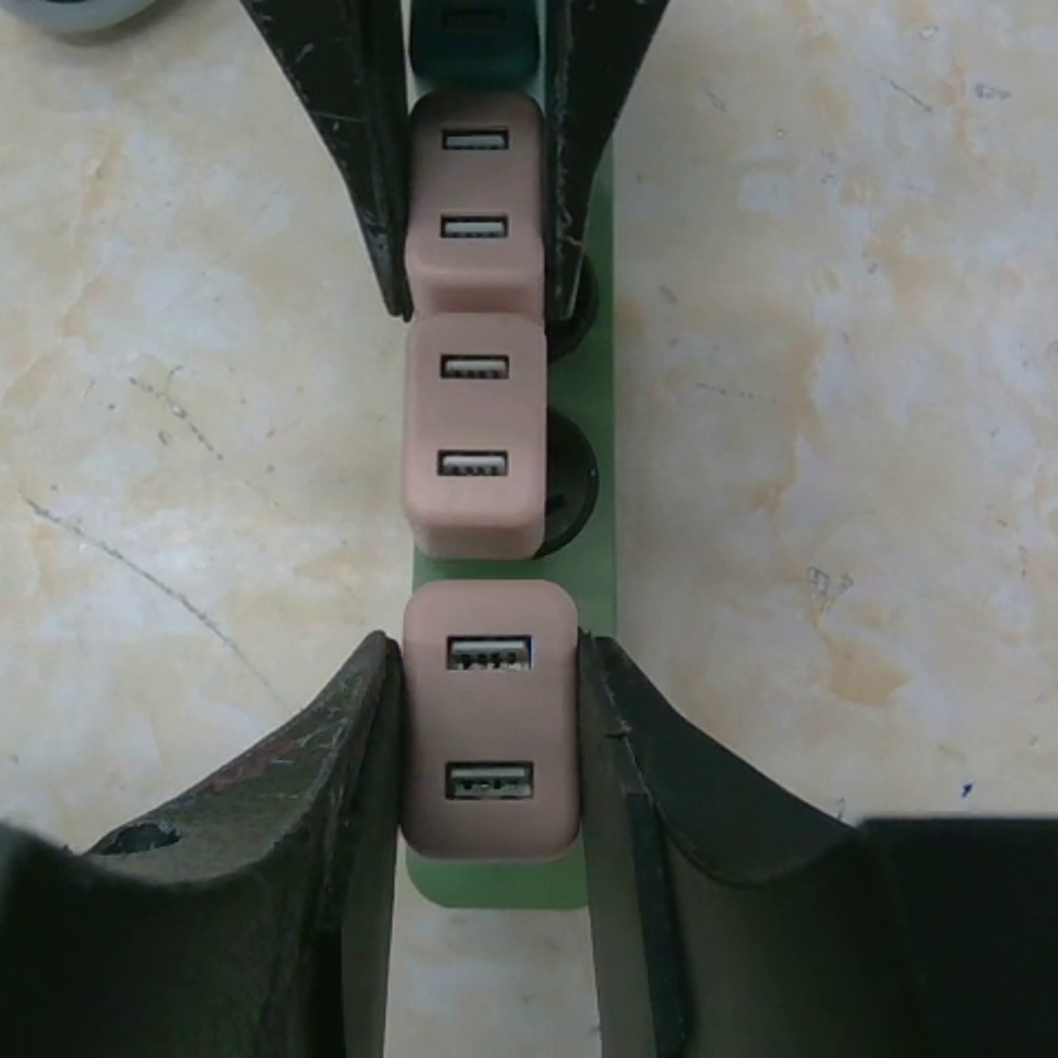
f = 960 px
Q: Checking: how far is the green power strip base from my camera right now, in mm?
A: 215 mm or so.
